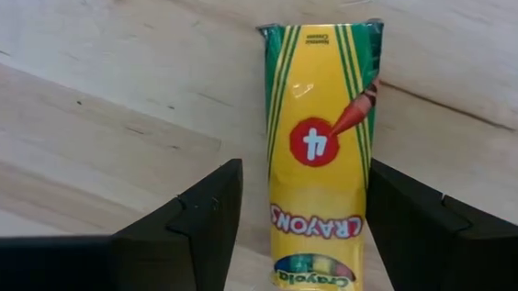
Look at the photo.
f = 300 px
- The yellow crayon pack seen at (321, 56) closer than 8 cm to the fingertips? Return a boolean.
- true
